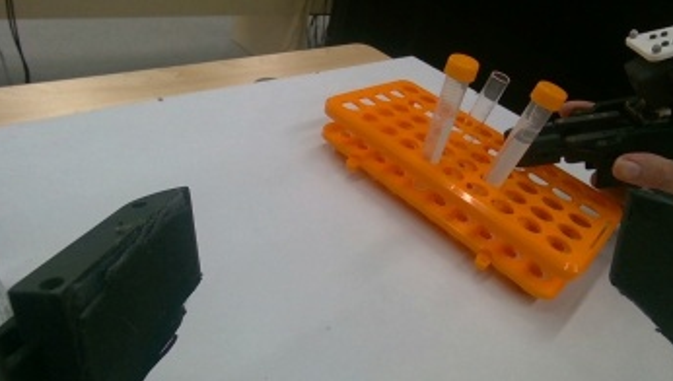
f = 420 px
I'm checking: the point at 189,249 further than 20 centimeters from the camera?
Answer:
No
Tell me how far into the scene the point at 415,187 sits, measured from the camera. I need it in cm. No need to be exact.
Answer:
The point at 415,187 sits about 34 centimeters away.
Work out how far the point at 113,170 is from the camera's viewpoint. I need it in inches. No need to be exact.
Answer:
That's 13 inches.
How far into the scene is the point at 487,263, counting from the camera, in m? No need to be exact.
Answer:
0.30 meters from the camera.
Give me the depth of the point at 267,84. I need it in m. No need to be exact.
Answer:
Estimated at 0.48 meters.
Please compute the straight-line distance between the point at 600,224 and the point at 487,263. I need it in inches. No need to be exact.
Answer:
I get 4 inches.
